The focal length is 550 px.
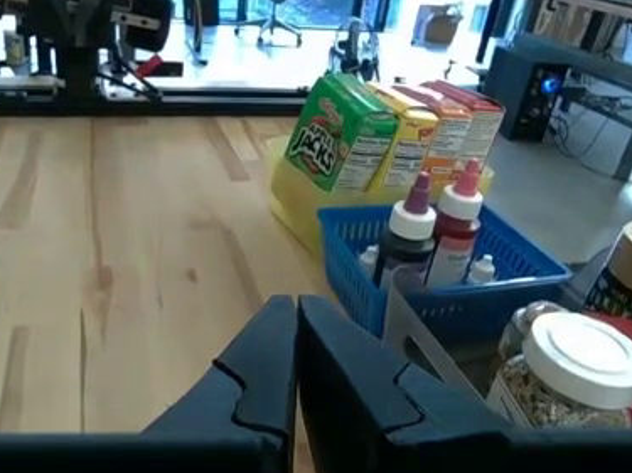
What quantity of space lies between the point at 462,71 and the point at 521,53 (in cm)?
96.2

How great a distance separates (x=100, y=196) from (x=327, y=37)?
3.999 m

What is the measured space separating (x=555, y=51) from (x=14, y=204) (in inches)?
145.09

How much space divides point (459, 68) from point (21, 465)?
15.969 feet

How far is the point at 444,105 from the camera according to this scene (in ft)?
1.555

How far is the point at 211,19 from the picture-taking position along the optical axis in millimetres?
4025

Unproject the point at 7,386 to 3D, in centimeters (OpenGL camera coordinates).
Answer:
(-18.1, -8.8, -30.2)

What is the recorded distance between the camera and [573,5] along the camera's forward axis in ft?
11.568

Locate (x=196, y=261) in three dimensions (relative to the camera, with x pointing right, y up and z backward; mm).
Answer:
(-99, -21, -442)

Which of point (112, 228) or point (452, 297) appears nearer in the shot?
point (452, 297)

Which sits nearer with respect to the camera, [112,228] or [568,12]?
[112,228]

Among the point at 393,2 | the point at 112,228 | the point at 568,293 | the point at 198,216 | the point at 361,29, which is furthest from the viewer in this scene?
the point at 393,2

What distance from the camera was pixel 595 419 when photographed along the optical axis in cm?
24.4

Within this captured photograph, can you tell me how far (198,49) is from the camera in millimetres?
3790

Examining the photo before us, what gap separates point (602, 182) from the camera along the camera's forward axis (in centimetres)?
317.2

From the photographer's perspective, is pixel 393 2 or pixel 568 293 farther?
pixel 393 2

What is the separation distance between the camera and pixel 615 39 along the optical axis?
3.520 metres

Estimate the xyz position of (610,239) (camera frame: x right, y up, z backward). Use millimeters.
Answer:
(1286, -14, -2556)

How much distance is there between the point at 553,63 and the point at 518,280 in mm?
3519

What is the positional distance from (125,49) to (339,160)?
267 millimetres

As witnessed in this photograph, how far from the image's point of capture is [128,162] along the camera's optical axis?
586 millimetres

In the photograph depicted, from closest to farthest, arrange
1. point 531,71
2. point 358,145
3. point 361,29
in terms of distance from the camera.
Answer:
point 358,145 < point 531,71 < point 361,29

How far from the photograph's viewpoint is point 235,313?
1.289 feet
